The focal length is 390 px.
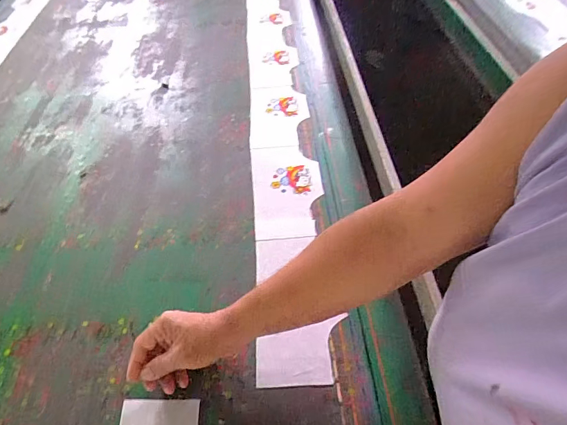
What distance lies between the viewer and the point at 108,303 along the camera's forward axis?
602mm

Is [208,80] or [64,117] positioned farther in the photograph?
[208,80]

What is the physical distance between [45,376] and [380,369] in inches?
18.43

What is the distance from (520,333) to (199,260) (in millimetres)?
473

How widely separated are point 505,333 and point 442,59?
1433 millimetres

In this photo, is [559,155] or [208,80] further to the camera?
[208,80]

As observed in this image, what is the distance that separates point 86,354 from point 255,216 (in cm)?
35.2

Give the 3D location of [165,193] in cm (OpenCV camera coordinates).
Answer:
(-23.7, -3.8, 75.5)

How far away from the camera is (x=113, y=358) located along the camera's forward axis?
1.794 ft

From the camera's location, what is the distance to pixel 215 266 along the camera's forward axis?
648 mm

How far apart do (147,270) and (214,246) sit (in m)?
0.120

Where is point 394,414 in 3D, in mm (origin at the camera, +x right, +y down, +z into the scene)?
(138, 256, 502)

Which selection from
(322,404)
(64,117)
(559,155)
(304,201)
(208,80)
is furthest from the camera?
(208,80)

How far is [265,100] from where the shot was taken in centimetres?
93.6

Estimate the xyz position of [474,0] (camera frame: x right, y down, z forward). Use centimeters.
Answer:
(65.2, -73.0, 139.1)

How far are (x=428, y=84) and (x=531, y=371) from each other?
1496 millimetres

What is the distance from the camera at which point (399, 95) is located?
165.1cm

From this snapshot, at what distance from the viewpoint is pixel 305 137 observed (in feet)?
2.825

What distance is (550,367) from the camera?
0.964ft

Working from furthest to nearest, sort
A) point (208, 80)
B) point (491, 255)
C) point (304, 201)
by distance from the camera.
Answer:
point (208, 80) > point (304, 201) > point (491, 255)

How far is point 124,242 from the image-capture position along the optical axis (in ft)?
2.222

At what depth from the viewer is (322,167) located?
0.796 meters

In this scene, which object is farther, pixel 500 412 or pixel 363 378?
pixel 363 378
